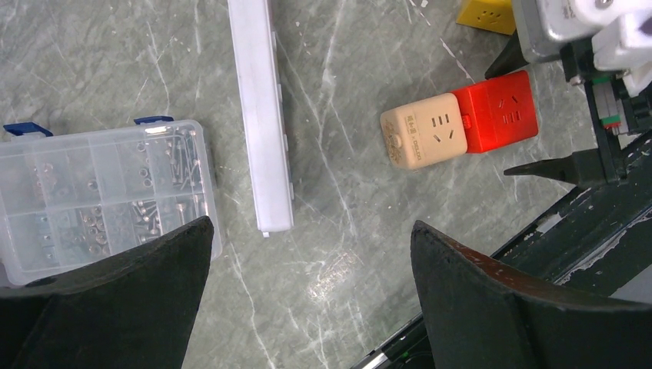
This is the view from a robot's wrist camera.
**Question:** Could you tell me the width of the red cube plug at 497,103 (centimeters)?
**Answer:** 6.3 centimeters

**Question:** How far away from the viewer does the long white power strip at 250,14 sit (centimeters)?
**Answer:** 25.3 centimeters

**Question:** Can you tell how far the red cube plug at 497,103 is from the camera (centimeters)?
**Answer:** 28.3 centimeters

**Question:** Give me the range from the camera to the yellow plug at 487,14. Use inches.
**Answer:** 11.8 inches

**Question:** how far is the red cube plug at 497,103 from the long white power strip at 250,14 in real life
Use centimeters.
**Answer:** 21.6 centimeters

